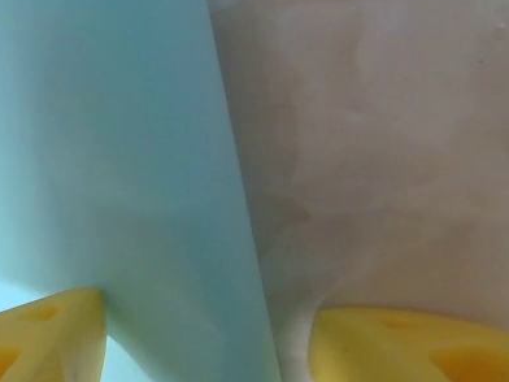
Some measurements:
- Checking alignment with the turquoise sheet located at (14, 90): does the arm go left or right?
= left
- Along the gripper frame's vertical axis, how far is the turquoise sheet from where the gripper points in centimeters?
= 4.3 up
- How far does the camera sit from the turquoise sheet in centimeters? Just the number.
= 7.7
